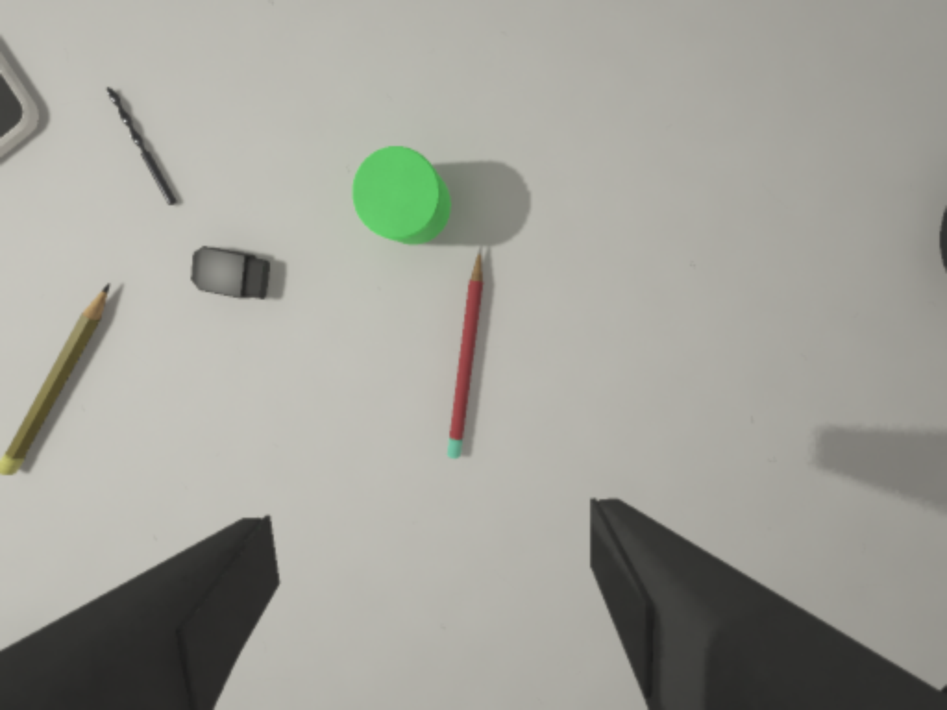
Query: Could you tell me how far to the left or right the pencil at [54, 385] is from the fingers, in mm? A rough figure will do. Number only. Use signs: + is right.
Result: -222
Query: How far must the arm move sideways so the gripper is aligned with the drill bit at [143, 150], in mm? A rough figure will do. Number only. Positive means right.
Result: -158
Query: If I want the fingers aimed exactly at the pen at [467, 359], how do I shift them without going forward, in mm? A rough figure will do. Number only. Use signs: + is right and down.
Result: +8, -9
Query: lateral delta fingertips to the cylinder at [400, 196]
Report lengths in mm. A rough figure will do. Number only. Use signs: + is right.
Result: -21
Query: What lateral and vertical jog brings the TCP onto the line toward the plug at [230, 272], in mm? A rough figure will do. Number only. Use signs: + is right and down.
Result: -113, -53
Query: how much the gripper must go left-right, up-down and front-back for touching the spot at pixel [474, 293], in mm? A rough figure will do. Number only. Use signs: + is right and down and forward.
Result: +12, -43, +149
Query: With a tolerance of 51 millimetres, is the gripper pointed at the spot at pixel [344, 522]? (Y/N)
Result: N
